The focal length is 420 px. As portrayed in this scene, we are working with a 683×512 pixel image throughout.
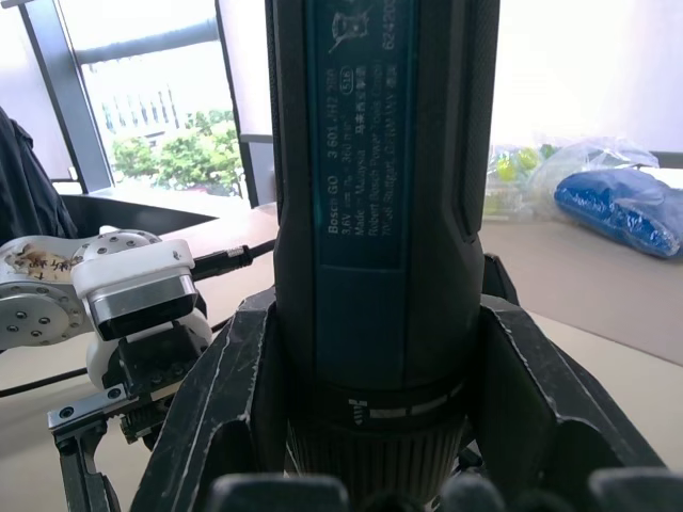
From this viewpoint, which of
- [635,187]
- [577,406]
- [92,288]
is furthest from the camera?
[635,187]

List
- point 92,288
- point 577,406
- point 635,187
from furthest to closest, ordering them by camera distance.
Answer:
point 635,187 > point 92,288 > point 577,406

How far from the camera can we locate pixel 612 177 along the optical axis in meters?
0.48

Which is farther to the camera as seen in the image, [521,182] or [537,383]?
[521,182]

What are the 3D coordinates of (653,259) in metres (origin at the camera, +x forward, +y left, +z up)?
(0.415, -0.314, -0.007)

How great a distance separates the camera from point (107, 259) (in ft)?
0.58

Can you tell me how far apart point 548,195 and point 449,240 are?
0.54 m

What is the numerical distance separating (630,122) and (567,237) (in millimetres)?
371

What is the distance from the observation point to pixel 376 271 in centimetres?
6.3

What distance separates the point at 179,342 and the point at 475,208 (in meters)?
0.17

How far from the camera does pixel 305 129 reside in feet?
0.20

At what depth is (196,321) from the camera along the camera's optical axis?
21.3 centimetres

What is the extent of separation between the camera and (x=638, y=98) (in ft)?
2.27

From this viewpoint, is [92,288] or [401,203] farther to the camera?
[92,288]

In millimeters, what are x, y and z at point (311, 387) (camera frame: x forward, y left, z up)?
(72, 5, -23)

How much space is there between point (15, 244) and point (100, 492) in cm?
16.9

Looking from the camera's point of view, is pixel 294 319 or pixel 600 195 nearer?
pixel 294 319

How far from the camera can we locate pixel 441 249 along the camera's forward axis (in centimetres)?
6.3

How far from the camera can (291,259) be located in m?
0.07

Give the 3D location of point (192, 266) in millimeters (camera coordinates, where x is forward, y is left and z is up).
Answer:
(192, 68, -6)

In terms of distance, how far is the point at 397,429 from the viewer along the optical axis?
0.233ft

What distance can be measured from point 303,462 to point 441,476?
27 mm
